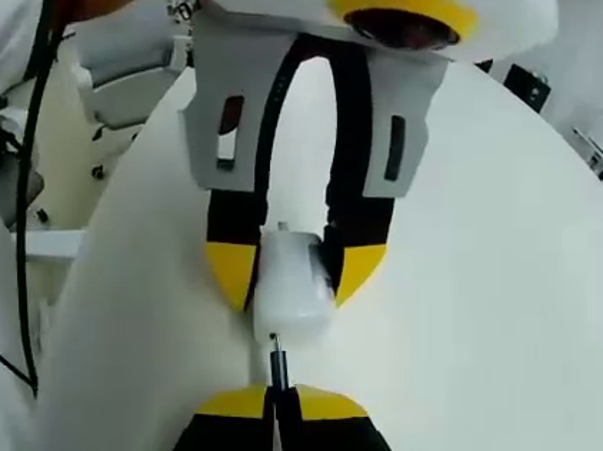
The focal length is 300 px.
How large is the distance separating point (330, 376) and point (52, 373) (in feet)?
0.480

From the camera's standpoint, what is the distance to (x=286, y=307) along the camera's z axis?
12.3 centimetres

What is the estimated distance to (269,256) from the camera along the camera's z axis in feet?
0.453

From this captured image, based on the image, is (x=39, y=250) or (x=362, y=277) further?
(x=39, y=250)

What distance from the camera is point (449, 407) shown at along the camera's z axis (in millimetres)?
129

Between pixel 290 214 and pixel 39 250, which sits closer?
pixel 290 214

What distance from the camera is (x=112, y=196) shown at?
0.618 feet

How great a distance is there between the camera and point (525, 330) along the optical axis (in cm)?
17.4

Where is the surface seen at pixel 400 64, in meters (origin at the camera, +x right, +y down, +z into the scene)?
(0.035, -0.057, 0.091)

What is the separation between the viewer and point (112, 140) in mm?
1405

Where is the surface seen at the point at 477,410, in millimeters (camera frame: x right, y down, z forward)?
(106, 104, 129)

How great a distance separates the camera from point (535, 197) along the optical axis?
0.328 meters

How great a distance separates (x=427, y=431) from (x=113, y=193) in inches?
10.01

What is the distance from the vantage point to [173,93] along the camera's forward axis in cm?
31.4

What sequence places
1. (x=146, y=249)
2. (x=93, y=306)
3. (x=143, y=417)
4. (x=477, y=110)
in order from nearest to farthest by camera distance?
1. (x=143, y=417)
2. (x=93, y=306)
3. (x=146, y=249)
4. (x=477, y=110)

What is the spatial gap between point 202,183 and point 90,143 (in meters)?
1.779

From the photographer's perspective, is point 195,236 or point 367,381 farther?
point 195,236

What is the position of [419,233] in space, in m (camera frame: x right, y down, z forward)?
(0.090, 0.005, 0.219)

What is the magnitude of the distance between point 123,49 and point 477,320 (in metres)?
1.412

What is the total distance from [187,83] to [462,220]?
35.2 cm

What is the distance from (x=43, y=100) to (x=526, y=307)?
3.137 m

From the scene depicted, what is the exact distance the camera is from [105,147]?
135.8cm

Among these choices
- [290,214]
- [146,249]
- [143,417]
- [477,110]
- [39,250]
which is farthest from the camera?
[477,110]
